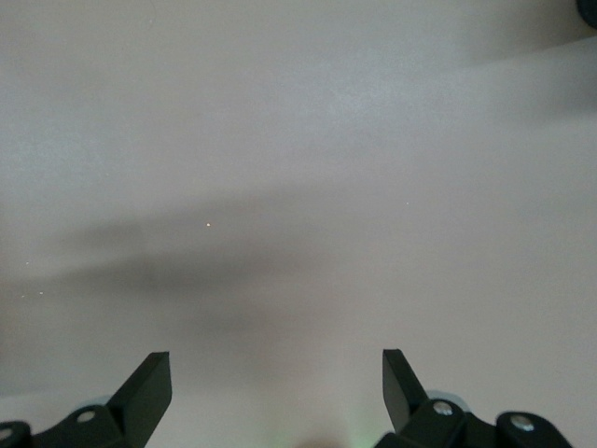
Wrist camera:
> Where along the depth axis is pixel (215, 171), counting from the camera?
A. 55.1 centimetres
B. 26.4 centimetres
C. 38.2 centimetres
A
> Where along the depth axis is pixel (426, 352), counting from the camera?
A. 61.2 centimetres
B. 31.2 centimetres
A
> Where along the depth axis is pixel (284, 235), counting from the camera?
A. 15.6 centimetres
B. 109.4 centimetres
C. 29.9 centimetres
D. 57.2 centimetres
D
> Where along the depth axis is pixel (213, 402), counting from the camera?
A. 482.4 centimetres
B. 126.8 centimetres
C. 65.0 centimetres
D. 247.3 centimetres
C
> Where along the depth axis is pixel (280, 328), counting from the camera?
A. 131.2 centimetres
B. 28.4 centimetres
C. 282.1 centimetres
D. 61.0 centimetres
D
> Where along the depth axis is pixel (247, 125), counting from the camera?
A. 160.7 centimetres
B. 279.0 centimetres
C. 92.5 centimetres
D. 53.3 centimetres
D
